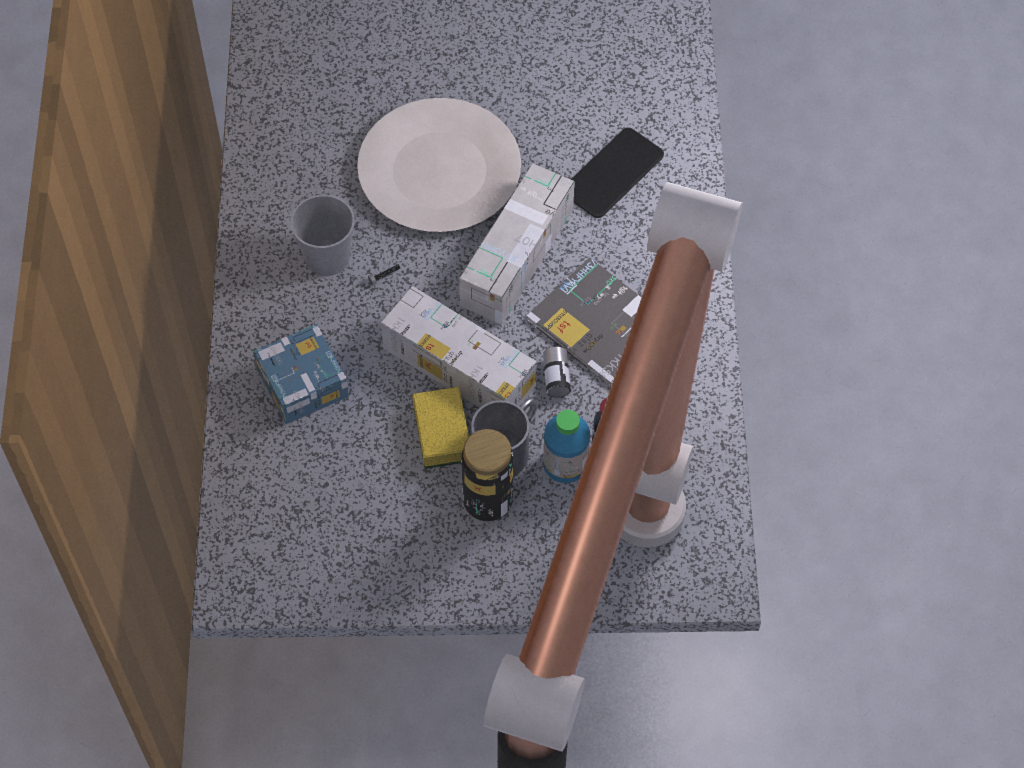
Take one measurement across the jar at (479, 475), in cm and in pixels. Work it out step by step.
Real size ≈ 6.3 cm
Edges: (462, 475), (512, 475)
Apparent size = 512 - 462 = 50 px
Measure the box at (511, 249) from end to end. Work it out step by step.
Real size ≈ 22.9 cm
Edges: (474, 312), (558, 174)
Apparent size = sqrt((558 - 474)^2 + (312 - 174)^2) = 162 px
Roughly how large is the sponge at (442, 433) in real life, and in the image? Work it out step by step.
Real size ≈ 10.3 cm
Edges: (435, 390), (448, 464)
Apparent size = sqrt((448 - 435)^2 + (464 - 390)^2) = 75 px
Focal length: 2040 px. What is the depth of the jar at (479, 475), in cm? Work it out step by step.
Depth = focal length * real size / apparent size = 2040 * 6.3 / 50 = 257.0 cm
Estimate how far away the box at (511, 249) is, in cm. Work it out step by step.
Depth = focal length * real size / apparent size = 2040 * 22.9 / 162 = 288.4 cm
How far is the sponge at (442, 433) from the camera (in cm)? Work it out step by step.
Depth = focal length * real size / apparent size = 2040 * 10.3 / 75 = 280.2 cm
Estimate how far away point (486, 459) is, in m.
2.55
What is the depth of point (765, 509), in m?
3.44
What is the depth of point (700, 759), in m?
3.22
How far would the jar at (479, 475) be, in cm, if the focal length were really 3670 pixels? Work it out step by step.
Depth = focal length * real size / apparent size = 3670 * 6.3 / 50 = 462.4 cm
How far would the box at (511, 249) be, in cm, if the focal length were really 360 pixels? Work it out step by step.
Depth = focal length * real size / apparent size = 360 * 22.9 / 162 = 50.9 cm
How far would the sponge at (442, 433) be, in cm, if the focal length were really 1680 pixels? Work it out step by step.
Depth = focal length * real size / apparent size = 1680 * 10.3 / 75 = 230.7 cm
